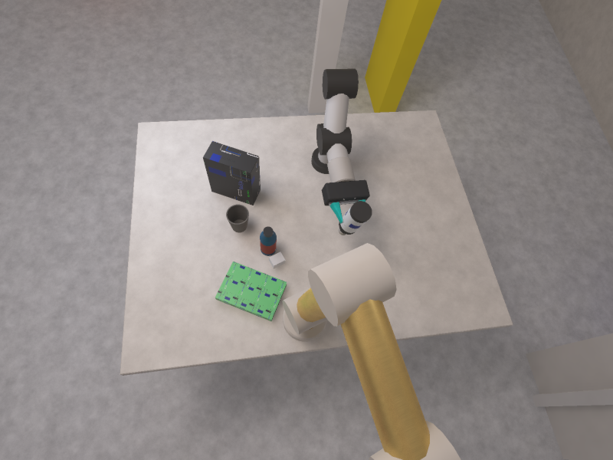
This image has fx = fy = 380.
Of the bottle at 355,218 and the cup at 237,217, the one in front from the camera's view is the bottle.
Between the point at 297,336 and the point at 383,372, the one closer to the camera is the point at 383,372.
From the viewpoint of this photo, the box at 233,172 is 1161 mm away.
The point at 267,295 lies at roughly 1151 mm from the camera.
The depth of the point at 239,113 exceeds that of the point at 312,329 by 1274 mm.
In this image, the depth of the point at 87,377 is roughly 1661 mm.
